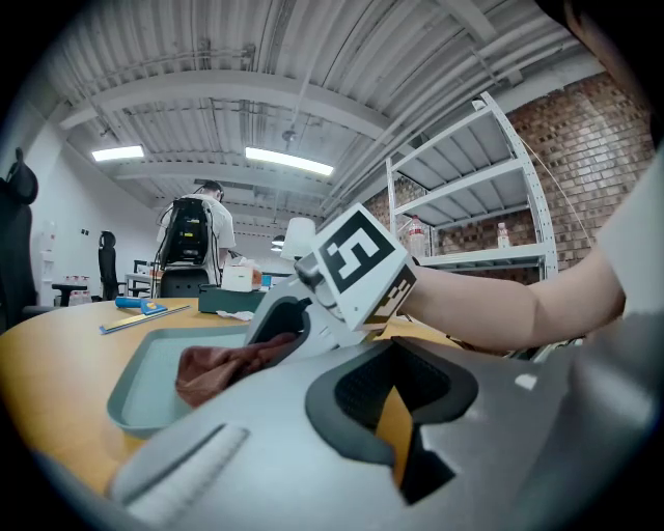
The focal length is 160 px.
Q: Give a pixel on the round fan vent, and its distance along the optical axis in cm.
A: This image doesn't seem to have a round fan vent in it.
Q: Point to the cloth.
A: (223, 368)
